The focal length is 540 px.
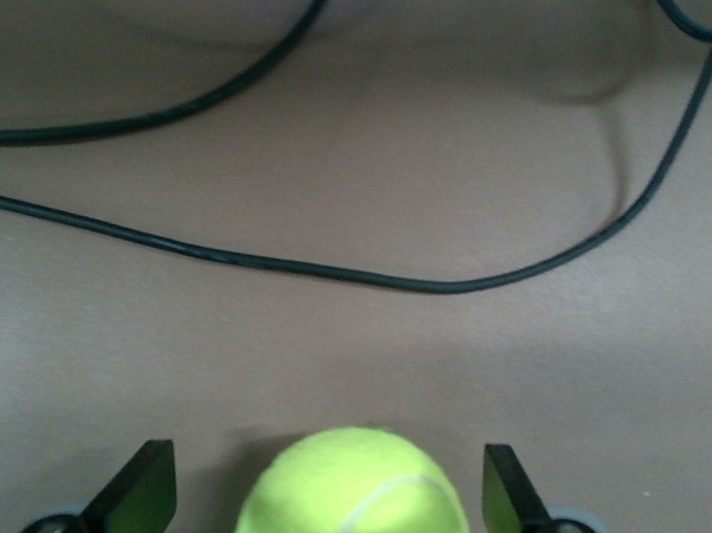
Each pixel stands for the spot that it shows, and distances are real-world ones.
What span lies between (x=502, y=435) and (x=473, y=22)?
0.173m

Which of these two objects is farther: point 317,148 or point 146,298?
point 317,148

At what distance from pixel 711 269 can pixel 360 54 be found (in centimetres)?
17.7

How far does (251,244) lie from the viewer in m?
0.197

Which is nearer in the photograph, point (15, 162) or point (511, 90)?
point (15, 162)

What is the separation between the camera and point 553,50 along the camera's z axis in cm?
23.5

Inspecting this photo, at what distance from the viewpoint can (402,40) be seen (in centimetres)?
22.4

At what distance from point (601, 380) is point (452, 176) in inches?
3.96

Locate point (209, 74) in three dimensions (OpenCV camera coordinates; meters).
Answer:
(-0.056, -0.074, 0.207)

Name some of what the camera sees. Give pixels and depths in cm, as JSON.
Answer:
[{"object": "tennis ball", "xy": [353, 514], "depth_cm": 14.2}]

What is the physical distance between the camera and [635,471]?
0.204 metres

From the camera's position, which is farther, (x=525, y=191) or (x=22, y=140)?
(x=525, y=191)

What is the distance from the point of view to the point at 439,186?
0.214m

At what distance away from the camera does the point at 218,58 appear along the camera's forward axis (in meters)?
0.209

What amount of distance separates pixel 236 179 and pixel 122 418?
0.302ft

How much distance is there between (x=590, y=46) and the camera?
0.785 ft

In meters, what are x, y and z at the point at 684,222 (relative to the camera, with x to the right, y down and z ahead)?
(0.144, -0.019, 0.230)

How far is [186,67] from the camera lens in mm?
206
